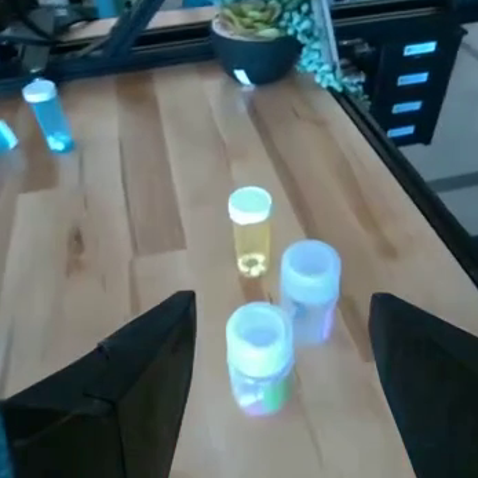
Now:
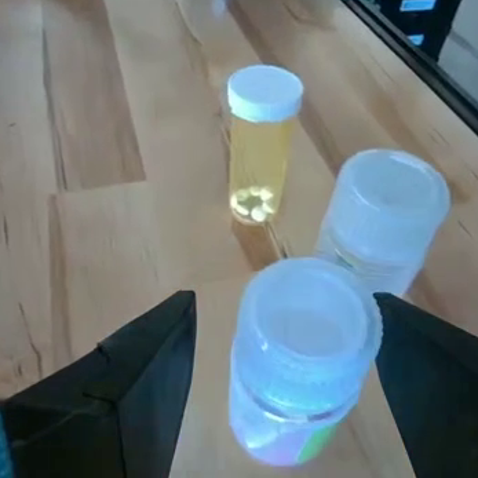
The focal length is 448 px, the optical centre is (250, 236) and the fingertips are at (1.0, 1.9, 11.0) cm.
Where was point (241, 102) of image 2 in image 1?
[236, 212]
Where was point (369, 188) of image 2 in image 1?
[296, 265]
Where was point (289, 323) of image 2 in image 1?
[248, 335]
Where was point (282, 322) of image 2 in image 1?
[244, 334]
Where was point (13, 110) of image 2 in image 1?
[103, 203]
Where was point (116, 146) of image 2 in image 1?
[168, 225]
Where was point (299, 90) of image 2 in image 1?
[270, 203]
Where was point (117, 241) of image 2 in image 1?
[169, 289]
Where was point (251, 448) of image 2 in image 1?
[243, 404]
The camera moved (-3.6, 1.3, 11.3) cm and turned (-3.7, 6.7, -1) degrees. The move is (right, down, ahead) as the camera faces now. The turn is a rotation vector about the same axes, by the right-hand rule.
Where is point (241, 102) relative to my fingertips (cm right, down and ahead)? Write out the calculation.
In image 1: (236, 212)
Lens distortion: small
Without the rotation = (236, 212) rotated by (3.7, -6.7, 1) degrees = (184, 182)
Shift in y = 182 - 102 = 80 px
Pixels from centre = 182 - 236 = -54 px
Depth = (focal length * move down - pixels from centre * move ahead) / shift = (448 * 1.3 - (-54) * 11.3) / 80 = (582.4 - (-610.2)) / 80 = 1192.6 / 80 = 14.9 cm
Right of the camera = (x - centre x) * depth / focal length = (241 - 250) * 14.9 / 448 = -0.3 cm
Down from the camera = (y - centre y) * depth / focal length = (102 - 236) * 14.9 / 448 = -4.5 cm
From the fingertips = (right, down, depth) - fingertips = (-0.3, -4.5, 14.9) - (1.0, 1.9, 11.0) = (-1.3, -6.4, 3.9) cm
Would closing now pinch that exact spot? no
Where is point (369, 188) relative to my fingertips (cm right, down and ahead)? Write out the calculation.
In image 1: (296, 265)
Lens distortion: small
Without the rotation = (296, 265) rotated by (3.7, -6.7, 1) degrees = (243, 236)
Shift in x = 243 - 369 = -126 px
Pixels from centre = 243 - 250 = -7 px
Depth = (focal length * move right - pixels from centre * move ahead) / shift = (448 * (-3.6) - (-7) * 11.3) / (-126) = (-1612.8 - (-79.1)) / (-126) = -1533.7 / (-126) = 12.2 cm
Right of the camera = (x - centre x) * depth / focal length = (369 - 250) * 12.2 / 448 = 3.2 cm
Down from the camera = (y - centre y) * depth / focal length = (188 - 236) * 12.2 / 448 = -1.3 cm
From the fingertips = (right, down, depth) - fingertips = (3.2, -1.3, 12.2) - (1.0, 1.9, 11.0) = (2.2, -3.2, 1.2) cm
Would closing now pinch that exact spot? no
